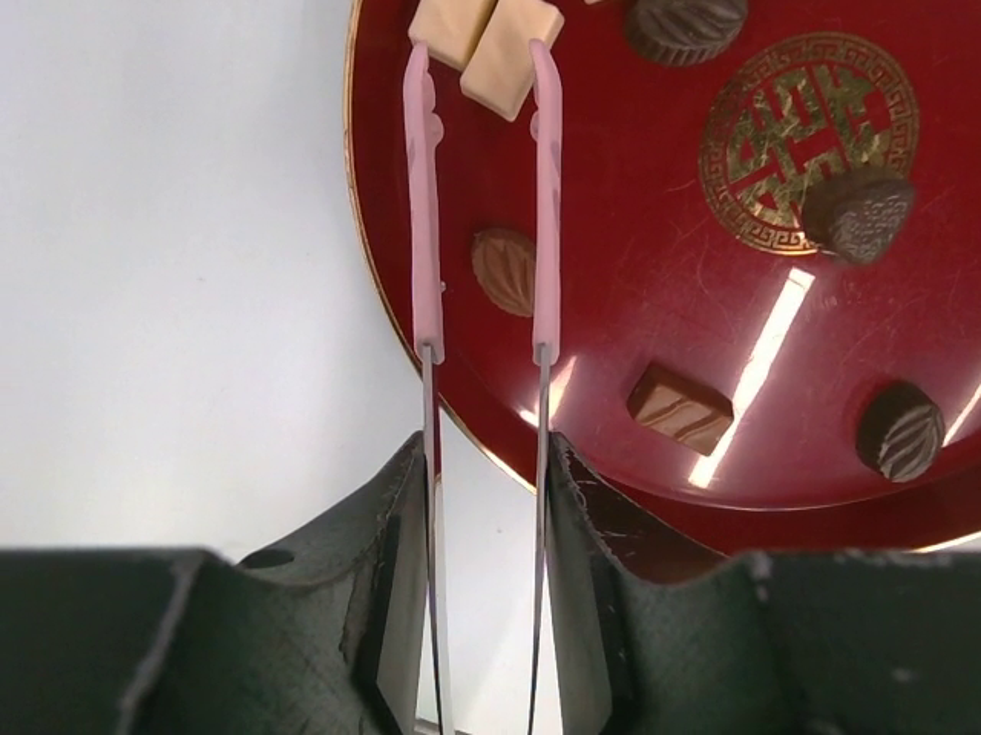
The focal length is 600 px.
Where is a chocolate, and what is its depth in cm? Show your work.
Pixel: (682, 409)
Edges: (636, 387), (726, 430)
Apparent span = √((726 − 636)² + (430 − 387)²) = 100 px
Real span ≈ 3.6 cm
Distance = focal length × real span ÷ apparent span = 600 × 3.6 ÷ 100 = 21.6 cm
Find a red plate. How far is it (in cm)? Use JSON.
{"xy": [690, 161], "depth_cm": 20.3}
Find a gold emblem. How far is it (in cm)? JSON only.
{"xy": [819, 106], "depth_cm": 19.3}
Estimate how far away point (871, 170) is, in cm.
19.4
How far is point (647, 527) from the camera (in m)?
0.087
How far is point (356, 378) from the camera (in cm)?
24.6
